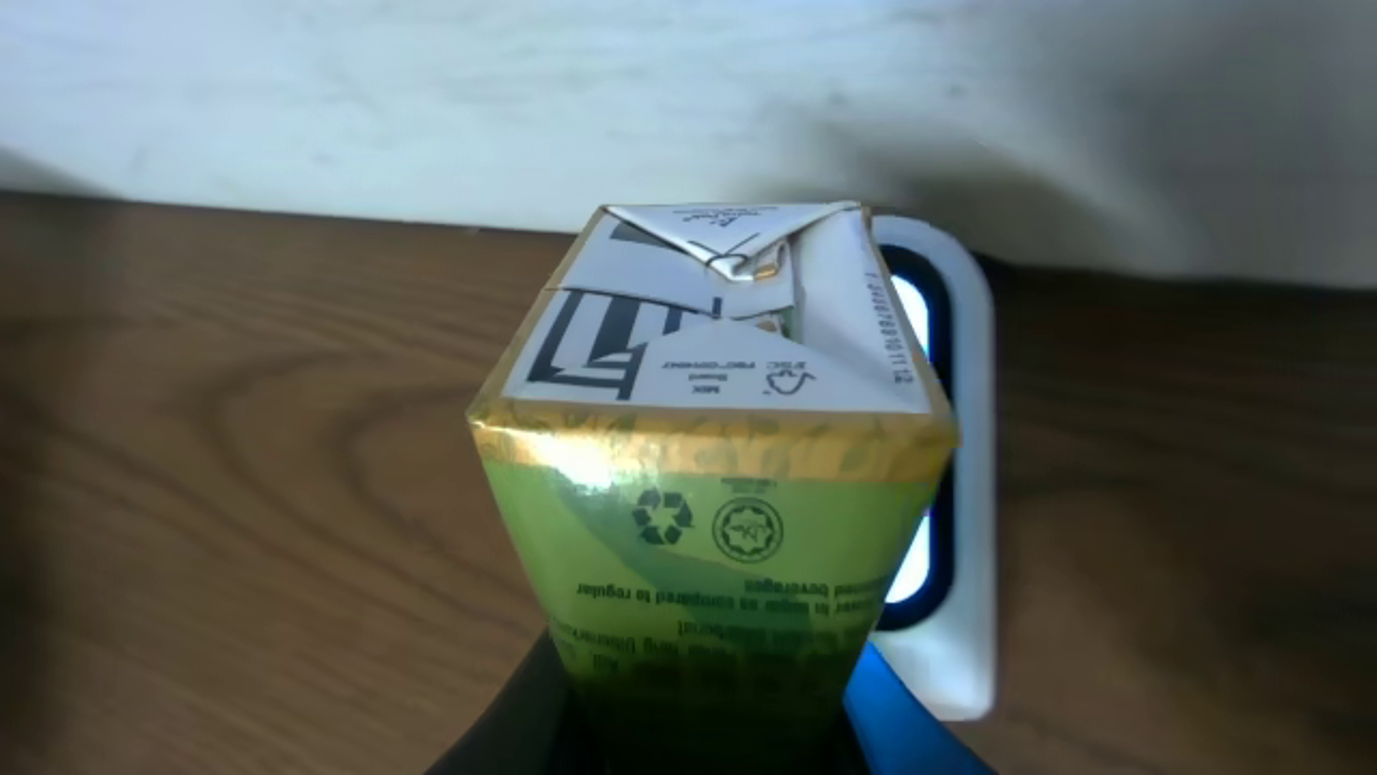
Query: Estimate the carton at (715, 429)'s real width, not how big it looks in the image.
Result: approximately 3.7cm
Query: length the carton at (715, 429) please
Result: approximately 6.2cm
